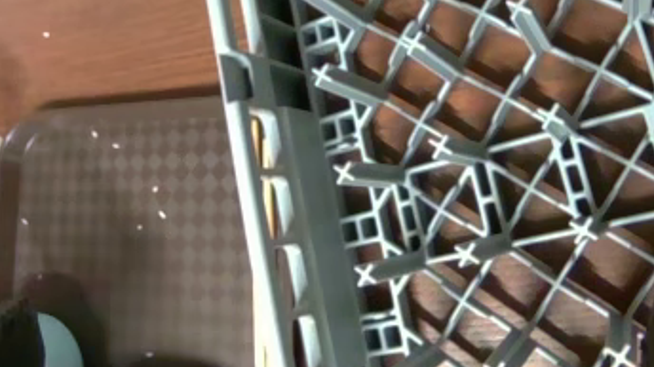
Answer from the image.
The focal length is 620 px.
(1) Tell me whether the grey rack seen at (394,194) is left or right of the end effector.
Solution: Right
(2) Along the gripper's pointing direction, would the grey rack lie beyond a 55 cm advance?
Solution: Nope
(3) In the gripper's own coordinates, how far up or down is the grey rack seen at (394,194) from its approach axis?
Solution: Down by 12.7 cm
